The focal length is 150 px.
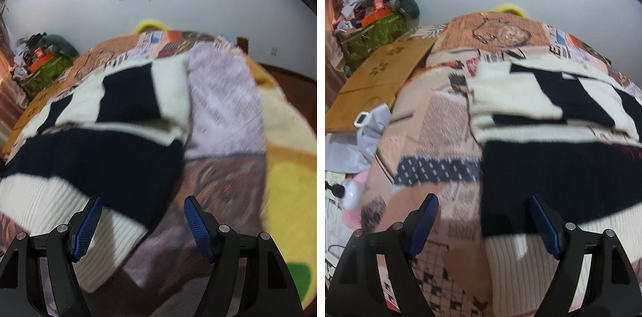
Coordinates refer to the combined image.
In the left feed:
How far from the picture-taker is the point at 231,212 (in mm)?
126

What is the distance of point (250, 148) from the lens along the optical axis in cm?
16.1

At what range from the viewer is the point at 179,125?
171 millimetres

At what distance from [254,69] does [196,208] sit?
0.870 feet

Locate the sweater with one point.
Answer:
(98,158)

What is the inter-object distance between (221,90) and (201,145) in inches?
3.73

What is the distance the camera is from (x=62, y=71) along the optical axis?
47.67 inches

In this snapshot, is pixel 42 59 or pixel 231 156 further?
pixel 42 59

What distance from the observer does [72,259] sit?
0.182 ft

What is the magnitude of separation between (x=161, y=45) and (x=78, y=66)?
0.507 m

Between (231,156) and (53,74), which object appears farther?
(53,74)

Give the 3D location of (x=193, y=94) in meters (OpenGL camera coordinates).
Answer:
(0.055, 0.095, -0.209)

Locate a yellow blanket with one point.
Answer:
(292, 195)

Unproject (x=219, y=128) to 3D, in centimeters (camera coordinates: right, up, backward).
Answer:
(7.9, 3.8, -18.0)

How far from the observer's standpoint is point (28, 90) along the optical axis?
45.83 inches

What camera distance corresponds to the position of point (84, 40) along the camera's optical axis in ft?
3.624

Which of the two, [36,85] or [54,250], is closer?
[54,250]

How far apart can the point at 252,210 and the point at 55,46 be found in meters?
1.887

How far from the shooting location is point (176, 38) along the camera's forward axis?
48.2 cm
